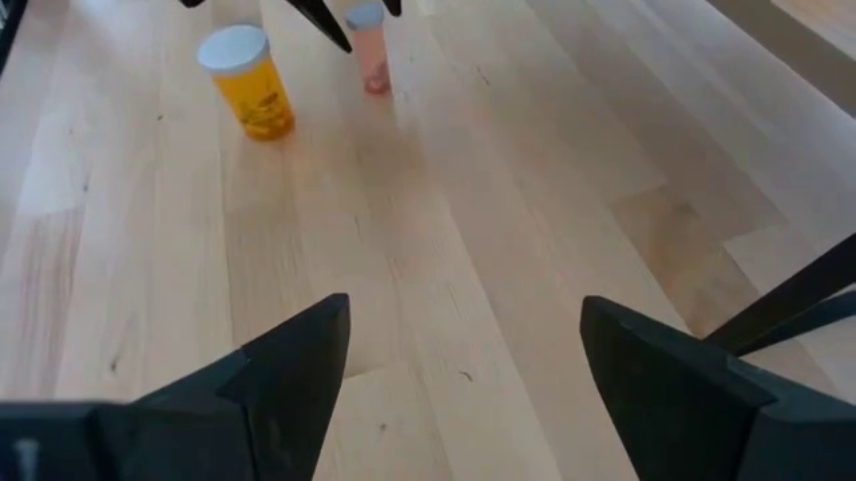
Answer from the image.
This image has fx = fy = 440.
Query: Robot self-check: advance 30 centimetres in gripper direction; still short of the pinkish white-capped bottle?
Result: No.
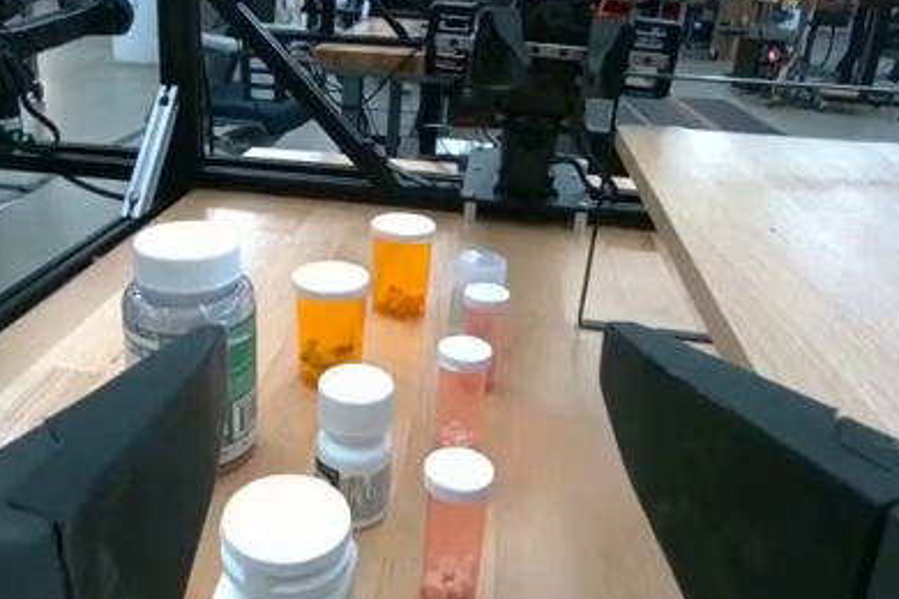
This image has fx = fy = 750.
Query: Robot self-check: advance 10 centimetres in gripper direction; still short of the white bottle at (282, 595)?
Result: No.
